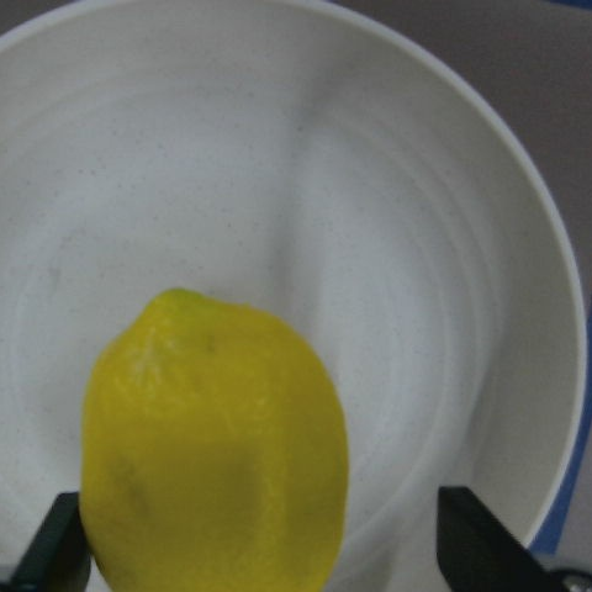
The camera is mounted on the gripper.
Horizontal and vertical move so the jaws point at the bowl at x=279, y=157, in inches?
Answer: 0.2 inches right and 3.8 inches up
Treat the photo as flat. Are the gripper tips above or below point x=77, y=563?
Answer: above
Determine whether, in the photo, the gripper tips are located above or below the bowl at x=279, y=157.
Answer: below
